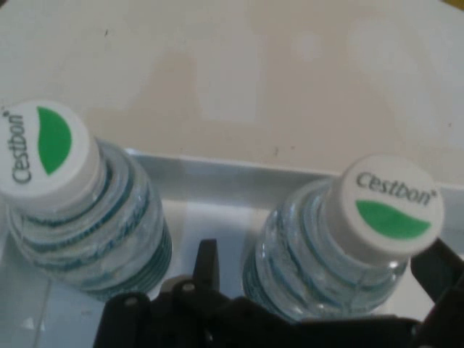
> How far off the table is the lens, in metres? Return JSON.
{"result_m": 0.309}
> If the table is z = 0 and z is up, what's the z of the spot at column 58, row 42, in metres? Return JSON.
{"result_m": 0.000}
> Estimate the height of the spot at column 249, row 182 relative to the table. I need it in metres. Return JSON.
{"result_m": 0.051}
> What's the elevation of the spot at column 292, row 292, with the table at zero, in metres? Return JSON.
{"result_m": 0.128}
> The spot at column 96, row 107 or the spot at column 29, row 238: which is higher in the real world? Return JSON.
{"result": "spot at column 29, row 238"}
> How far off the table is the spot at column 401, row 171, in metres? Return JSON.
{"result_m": 0.191}
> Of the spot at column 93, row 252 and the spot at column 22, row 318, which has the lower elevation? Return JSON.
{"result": "spot at column 22, row 318"}
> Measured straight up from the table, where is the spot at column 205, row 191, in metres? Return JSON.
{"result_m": 0.026}
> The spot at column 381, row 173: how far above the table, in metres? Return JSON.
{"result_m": 0.191}
